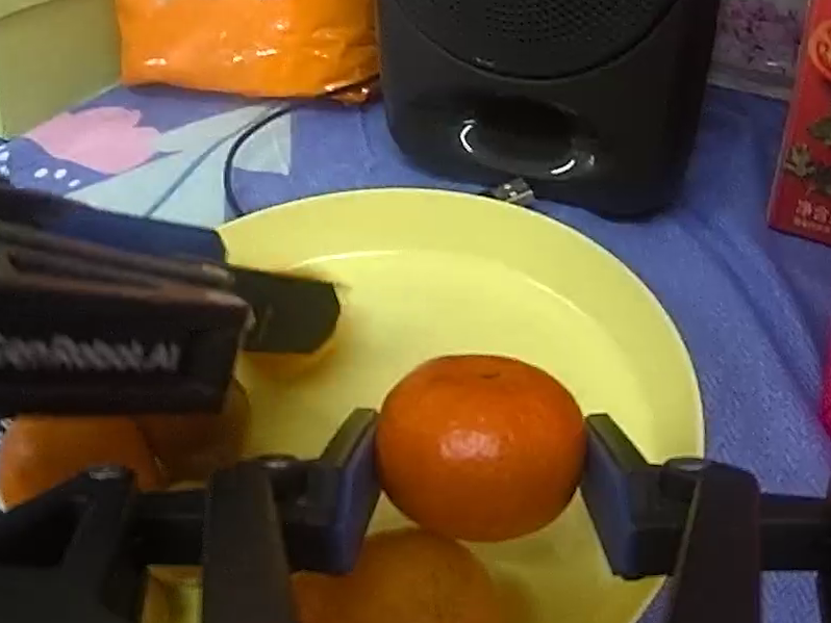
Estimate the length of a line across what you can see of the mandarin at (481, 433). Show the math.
Real size ~ 3.1 cm
Opposite edges: (481, 356), (481, 541)
Size in pixels = 541 - 356 = 185 px
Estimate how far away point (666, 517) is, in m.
0.094
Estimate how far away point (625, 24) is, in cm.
24.9
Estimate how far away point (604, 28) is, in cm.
25.3
